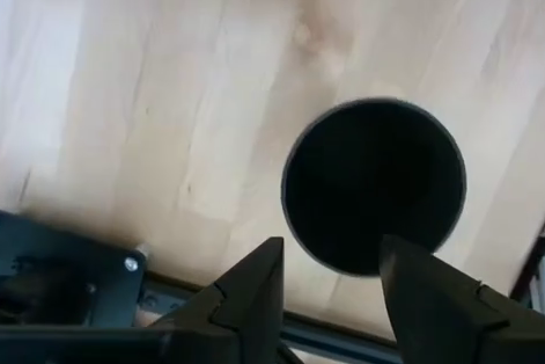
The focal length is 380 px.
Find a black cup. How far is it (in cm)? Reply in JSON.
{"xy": [361, 184], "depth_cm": 21.7}
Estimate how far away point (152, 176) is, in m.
0.287
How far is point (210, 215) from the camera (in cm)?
29.3
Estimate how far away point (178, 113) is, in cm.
27.6
